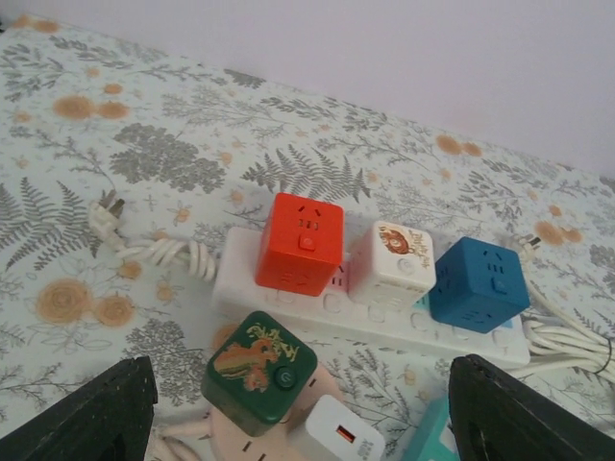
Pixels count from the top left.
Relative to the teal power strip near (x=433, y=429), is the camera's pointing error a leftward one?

yes

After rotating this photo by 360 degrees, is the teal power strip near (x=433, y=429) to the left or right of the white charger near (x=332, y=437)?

right

